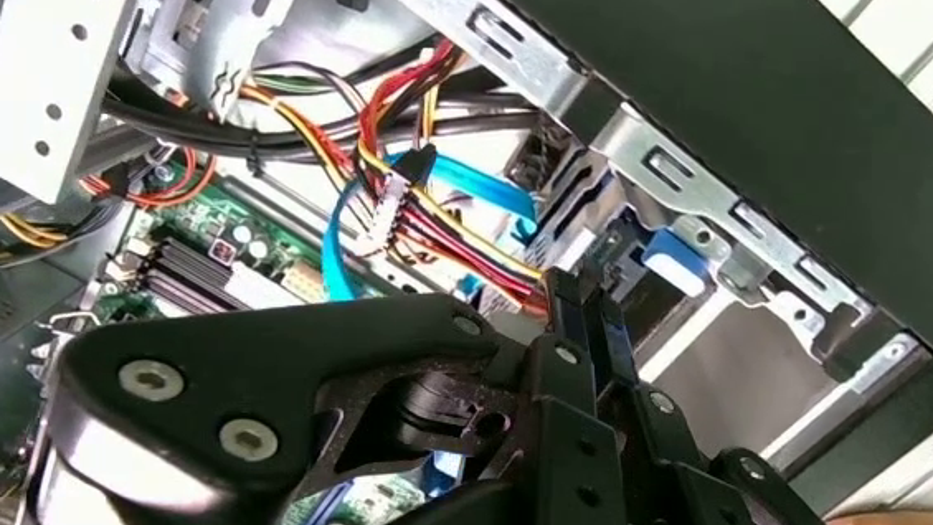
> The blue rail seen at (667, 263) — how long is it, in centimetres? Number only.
1.8
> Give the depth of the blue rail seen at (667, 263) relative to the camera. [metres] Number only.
0.166
